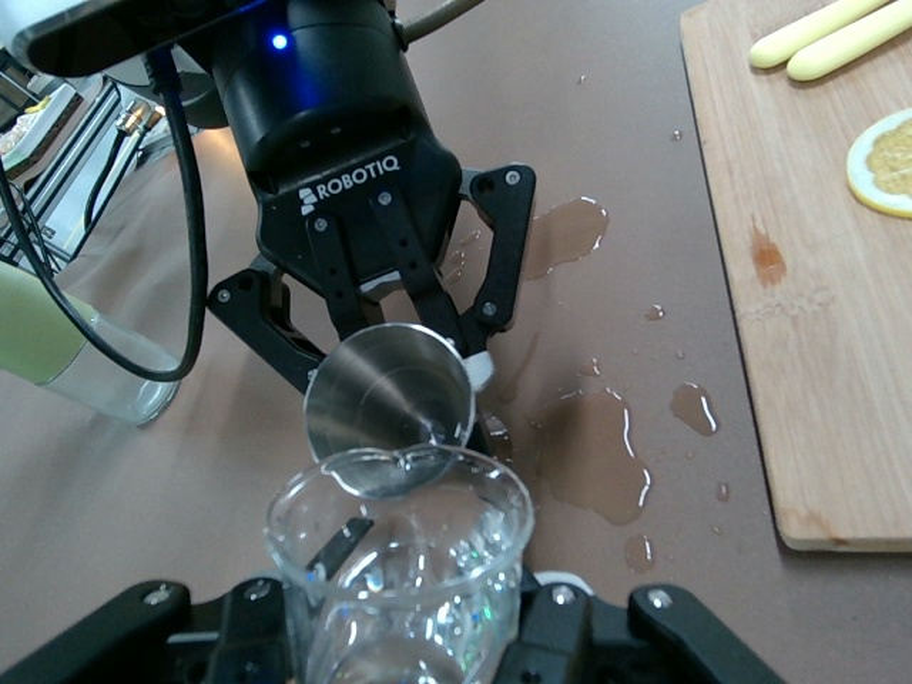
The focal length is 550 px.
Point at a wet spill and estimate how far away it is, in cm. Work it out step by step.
Location: (599, 456)
Endpoints: (568, 402), (608, 521)
Size in pixels = sqrt((608 - 568)**2 + (521 - 402)**2) = 126 px
Physical size ~ 6.0 cm
Depth = focal length * physical size / size in pixels = 550 * 6.0 / 126 = 26.2 cm
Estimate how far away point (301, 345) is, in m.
0.21
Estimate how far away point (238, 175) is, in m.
0.66
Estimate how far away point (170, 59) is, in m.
0.18
